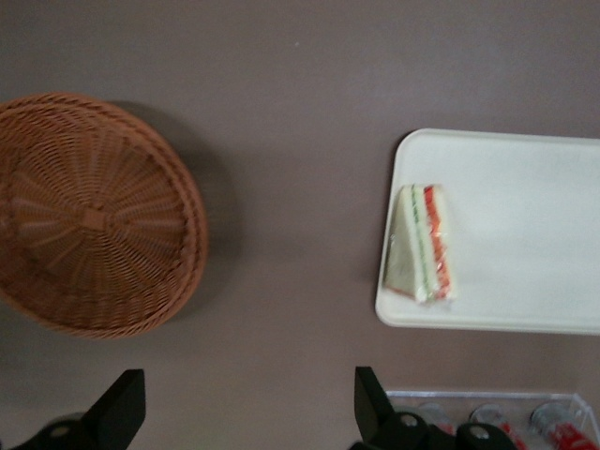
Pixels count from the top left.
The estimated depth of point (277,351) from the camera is 0.527 metres.
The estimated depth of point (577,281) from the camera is 0.491 metres.
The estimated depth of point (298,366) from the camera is 0.534 metres.
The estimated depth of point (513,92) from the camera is 0.423 metres.
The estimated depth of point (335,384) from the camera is 0.545 metres.
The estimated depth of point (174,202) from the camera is 0.446 metres.
